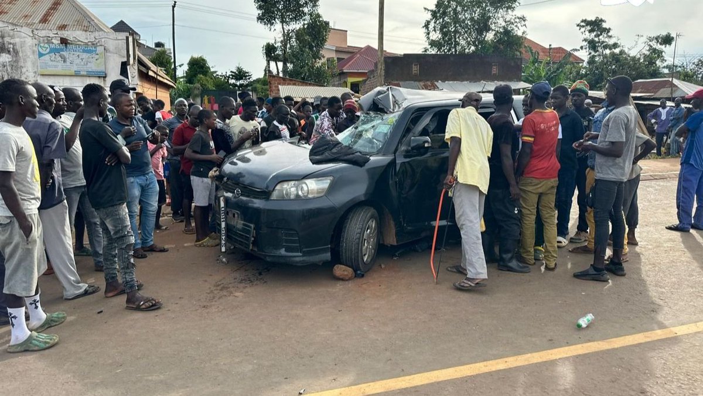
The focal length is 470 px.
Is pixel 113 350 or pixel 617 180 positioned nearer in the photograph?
pixel 113 350

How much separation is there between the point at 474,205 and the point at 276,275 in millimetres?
2200

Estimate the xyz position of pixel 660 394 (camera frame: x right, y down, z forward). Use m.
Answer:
(1.94, 1.23, 2.96)

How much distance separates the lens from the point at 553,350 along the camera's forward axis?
3.53 m

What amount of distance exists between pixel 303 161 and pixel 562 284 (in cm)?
299

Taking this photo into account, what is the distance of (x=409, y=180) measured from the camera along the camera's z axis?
17.1 feet

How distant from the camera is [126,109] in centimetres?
479

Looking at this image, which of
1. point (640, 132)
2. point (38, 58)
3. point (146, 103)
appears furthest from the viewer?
point (38, 58)

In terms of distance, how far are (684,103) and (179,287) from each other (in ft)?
85.6

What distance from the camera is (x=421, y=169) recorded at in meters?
5.27

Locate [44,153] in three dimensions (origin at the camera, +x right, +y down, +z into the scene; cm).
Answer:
(-262, -38, 403)

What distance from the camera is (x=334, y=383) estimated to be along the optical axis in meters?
3.08

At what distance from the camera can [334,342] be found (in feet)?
11.9

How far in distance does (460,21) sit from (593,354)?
37.2 metres

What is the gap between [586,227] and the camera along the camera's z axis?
6531 millimetres

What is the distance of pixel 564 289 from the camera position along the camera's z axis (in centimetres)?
475

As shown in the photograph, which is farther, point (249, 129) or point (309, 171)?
point (249, 129)

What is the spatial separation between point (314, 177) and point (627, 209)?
3.55m

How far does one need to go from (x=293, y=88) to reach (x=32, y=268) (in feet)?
72.3

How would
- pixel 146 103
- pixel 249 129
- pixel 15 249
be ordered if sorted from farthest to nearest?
pixel 146 103
pixel 249 129
pixel 15 249

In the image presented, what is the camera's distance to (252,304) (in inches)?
171

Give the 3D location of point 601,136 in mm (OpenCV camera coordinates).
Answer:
(2615, -639, 4938)

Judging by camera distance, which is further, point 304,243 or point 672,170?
point 672,170
